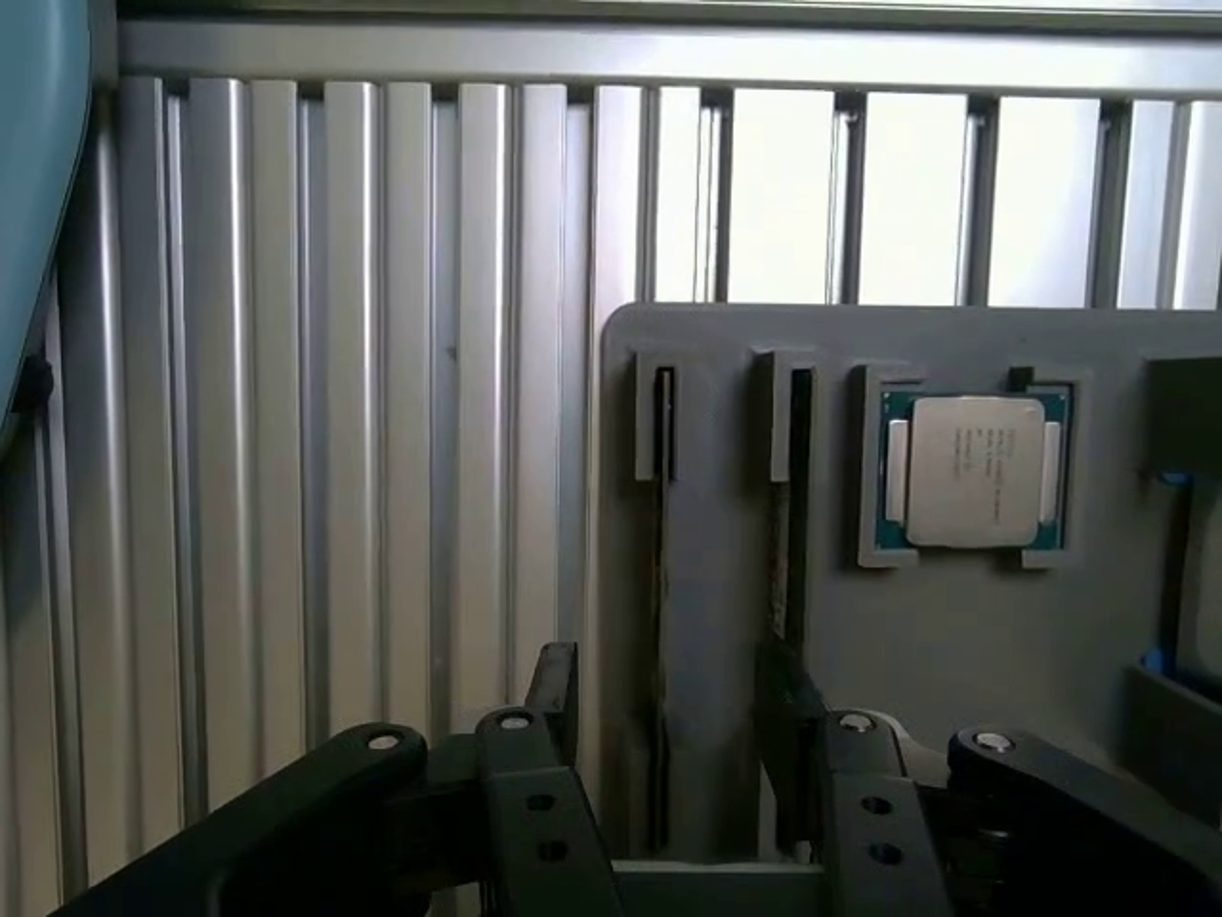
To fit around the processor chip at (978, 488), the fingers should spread 38 mm.
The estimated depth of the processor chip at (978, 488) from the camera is 209 mm.
